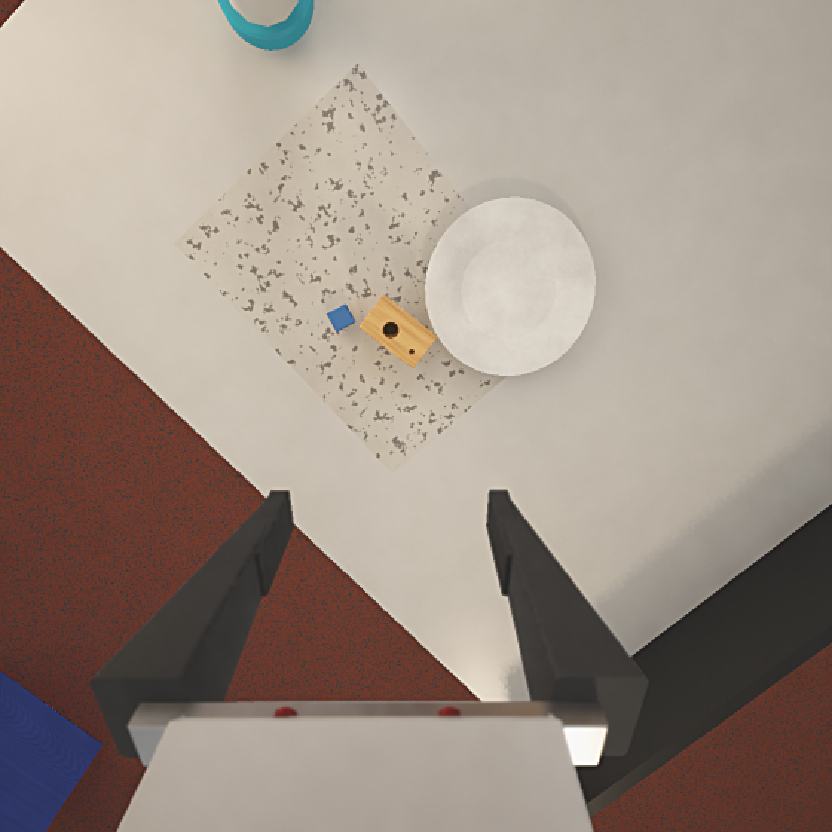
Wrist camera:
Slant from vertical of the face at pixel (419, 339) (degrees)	90°
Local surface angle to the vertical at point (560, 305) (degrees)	69°
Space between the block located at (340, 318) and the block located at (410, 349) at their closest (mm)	8 millimetres
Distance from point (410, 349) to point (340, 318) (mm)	96 millimetres
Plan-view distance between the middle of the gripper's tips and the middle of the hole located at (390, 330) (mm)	59 millimetres
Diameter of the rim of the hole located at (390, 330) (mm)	16 millimetres
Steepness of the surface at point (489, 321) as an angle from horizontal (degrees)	0°
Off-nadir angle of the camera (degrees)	13°
